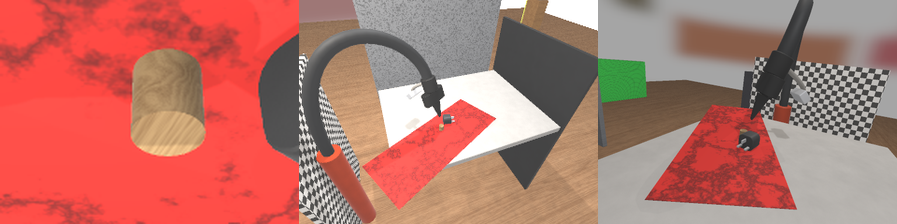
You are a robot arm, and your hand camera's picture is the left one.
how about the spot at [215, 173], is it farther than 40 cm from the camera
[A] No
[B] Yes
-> [A]
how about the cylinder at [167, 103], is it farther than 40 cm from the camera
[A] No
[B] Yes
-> [A]
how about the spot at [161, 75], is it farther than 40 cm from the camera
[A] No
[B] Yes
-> [A]
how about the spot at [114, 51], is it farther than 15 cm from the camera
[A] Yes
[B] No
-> [A]
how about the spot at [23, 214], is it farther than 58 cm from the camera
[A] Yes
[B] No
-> [B]
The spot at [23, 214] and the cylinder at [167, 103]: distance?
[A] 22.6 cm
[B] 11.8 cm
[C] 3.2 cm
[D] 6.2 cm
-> [B]
